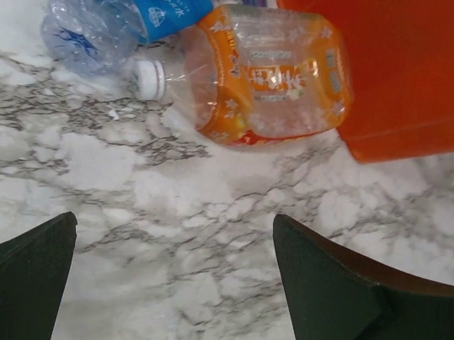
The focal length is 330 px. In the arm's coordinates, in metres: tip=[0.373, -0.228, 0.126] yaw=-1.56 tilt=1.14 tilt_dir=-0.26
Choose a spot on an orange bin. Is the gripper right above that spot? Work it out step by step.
Orange bin: at (394, 18)
Where the gripper would land: (106, 231)
Error right in the picture ≈ 0.210 m
Error up in the picture ≈ 0.181 m
Picture right, in the arm's axes = (cos(yaw), sin(yaw)) = (cos(-1.56), sin(-1.56)) = (0.011, -1.000)
Picture up, in the arm's axes = (-sin(yaw), cos(yaw)) = (1.000, 0.011)
Move = error right × picture right + error up × picture up = 0.210 × (0.011, -1.000) + 0.181 × (1.000, 0.011) = (0.183, -0.208) m
Goal = tip + move = (0.373, -0.228) + (0.183, -0.208) = (0.556, -0.436) m
Distance to move = √(0.183² + (-0.208)²) = 0.277 m
Lined up (within 0.02 m)? 0.277 ≥ 0.02, so no
